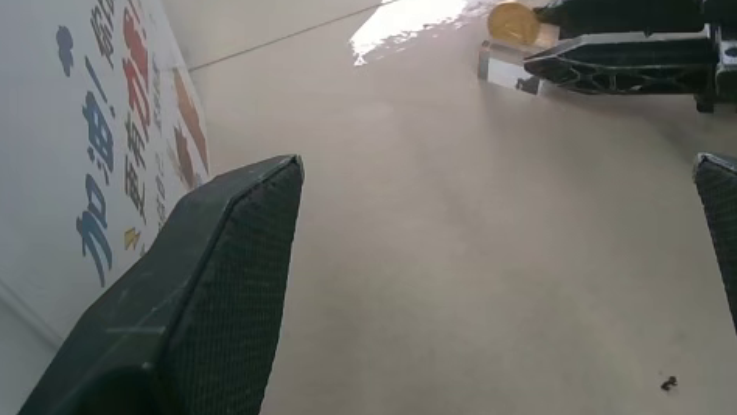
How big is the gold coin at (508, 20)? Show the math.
True size ≈ 2.4 cm
Endpoints: (490, 16), (540, 29)
Size in the image = √((540 - 490)² + (29 - 16)²) = 52 px
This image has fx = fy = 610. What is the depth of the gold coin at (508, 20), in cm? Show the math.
Distance = focal length · true size / size in the image = 610 · 2.4 / 52 = 28.2 cm
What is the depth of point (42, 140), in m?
0.097
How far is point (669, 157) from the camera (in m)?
0.254
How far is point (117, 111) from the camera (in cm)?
14.0
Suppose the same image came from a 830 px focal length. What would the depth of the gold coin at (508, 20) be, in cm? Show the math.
Distance = focal length · true size / size in the image = 830 · 2.4 / 52 = 38.3 cm
